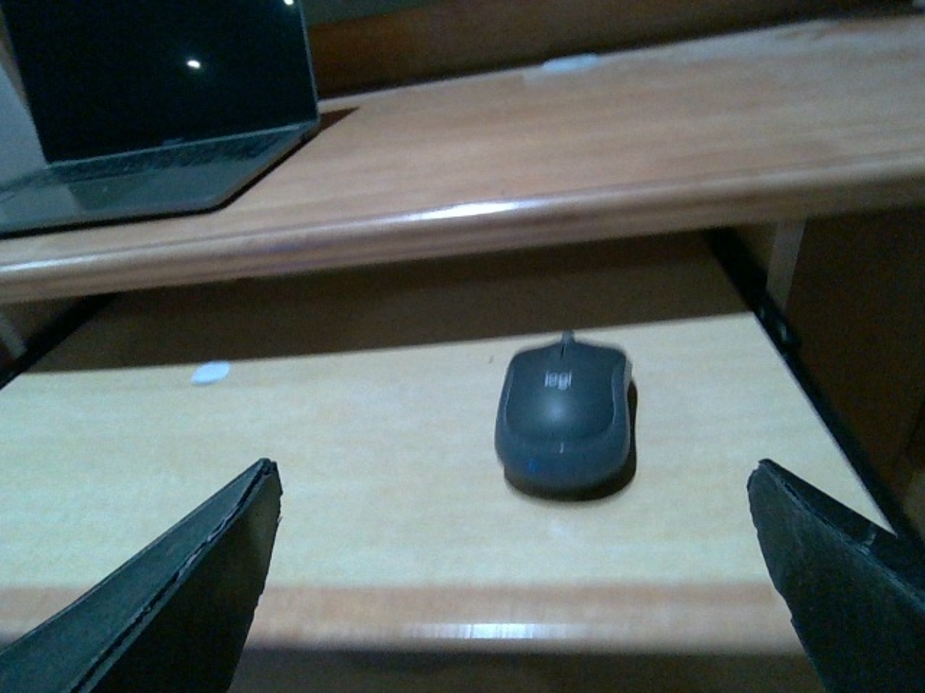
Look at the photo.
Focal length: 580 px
Along the approach axis only, how far from the fingertips to the mouse at (564, 433) in centimeters? -> 10.5
left or right to line up w/ the mouse at (564, 433)? -> right
